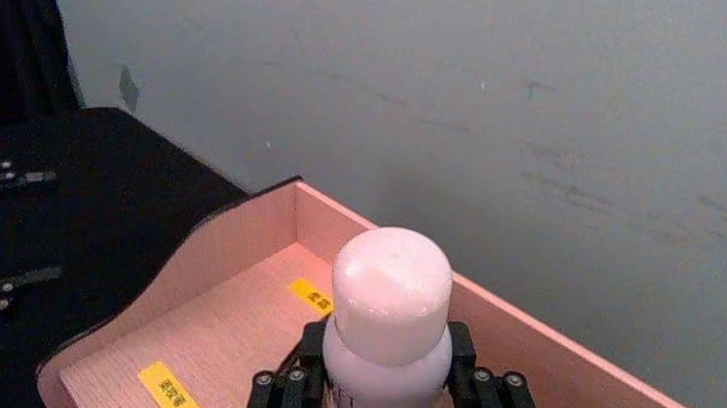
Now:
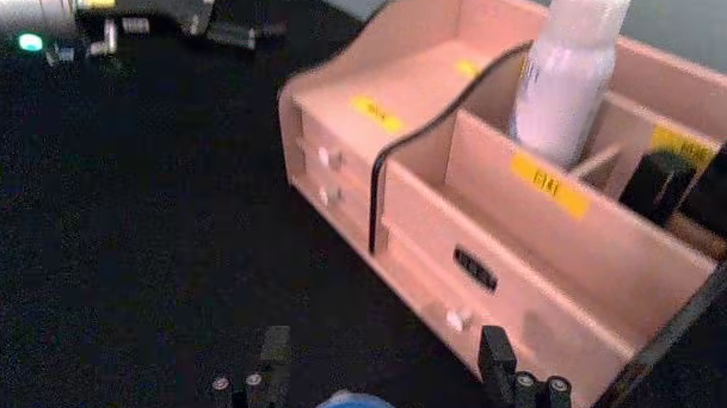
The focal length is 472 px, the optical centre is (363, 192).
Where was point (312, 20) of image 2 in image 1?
[162, 179]
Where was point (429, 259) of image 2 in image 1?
out of view
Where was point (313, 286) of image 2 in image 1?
out of view
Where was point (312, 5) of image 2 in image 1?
[166, 157]
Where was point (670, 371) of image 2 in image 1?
out of view
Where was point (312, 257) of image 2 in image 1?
out of view
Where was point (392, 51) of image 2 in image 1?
[210, 277]
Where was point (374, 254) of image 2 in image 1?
out of view
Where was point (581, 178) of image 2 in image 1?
out of view
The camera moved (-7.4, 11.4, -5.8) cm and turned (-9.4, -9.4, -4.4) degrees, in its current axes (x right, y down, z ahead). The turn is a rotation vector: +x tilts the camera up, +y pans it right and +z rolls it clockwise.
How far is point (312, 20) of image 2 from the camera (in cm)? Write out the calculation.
In image 1: (162, 179)
Lens distortion: small
Without the rotation = (162, 179) rotated by (9.4, 9.4, 4.4) degrees = (250, 91)
Disparity in y = 91 - 20 = 71 px
Pixels from centre = 91 - 192 = -101 px
Depth = (focal length * move down - pixels from centre * move ahead) / disparity = (472 * 11.4 - (-101) * (-5.8)) / 71 = (5380.8 - 585.8) / 71 = 4795 / 71 = 67.5 cm
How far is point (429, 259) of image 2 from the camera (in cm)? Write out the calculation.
In image 1: out of view, so can't triangulate
Depth by eye ≈ 28.5 cm
